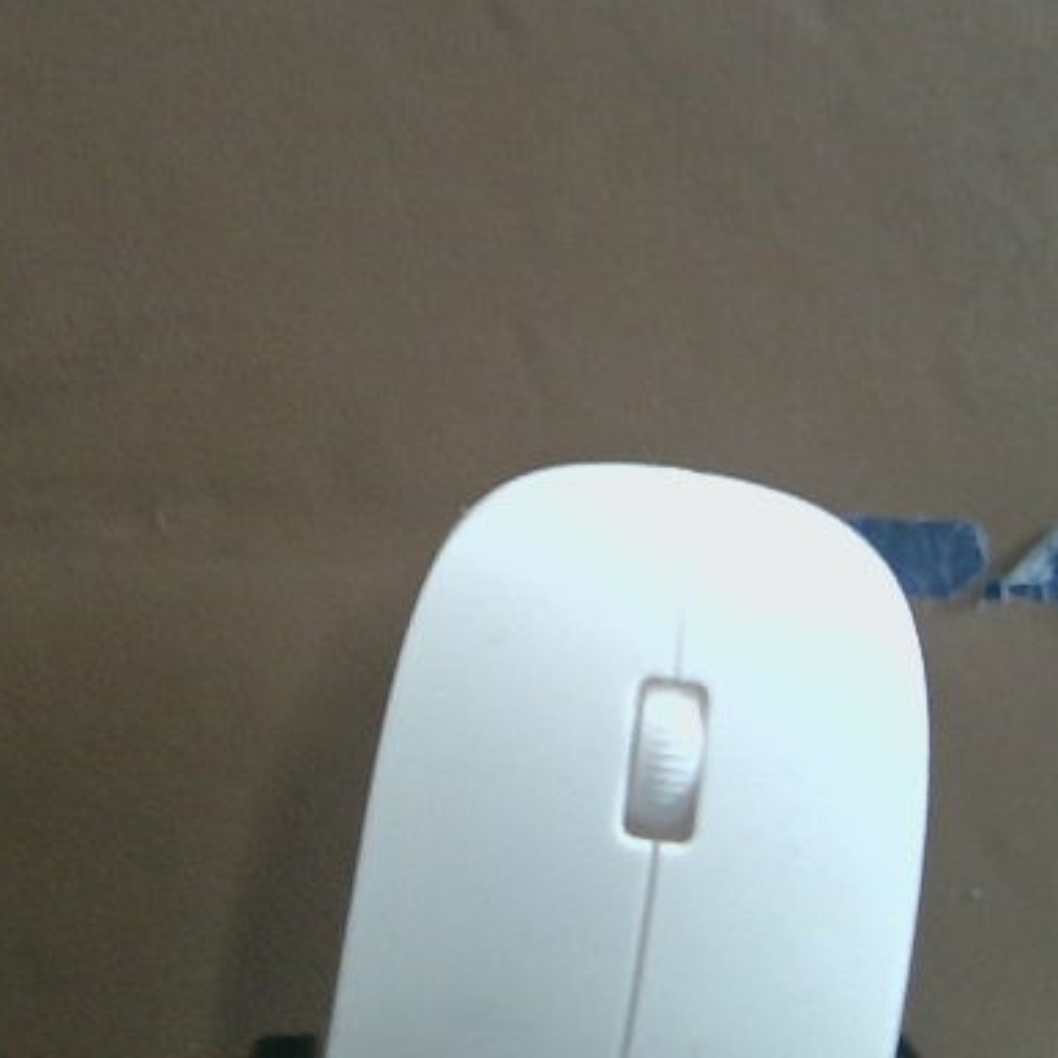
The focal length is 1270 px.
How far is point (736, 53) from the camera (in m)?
0.15
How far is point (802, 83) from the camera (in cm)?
15.4
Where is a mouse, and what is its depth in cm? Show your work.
Position in the image: (643, 826)
Opposite edges: (375, 761), (928, 761)
Size in the image = 928 - 375 = 553 px
Physical size ≈ 5.2 cm
Distance = focal length * physical size / size in the image = 1270 * 5.2 / 553 = 11.9 cm
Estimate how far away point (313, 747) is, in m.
0.16
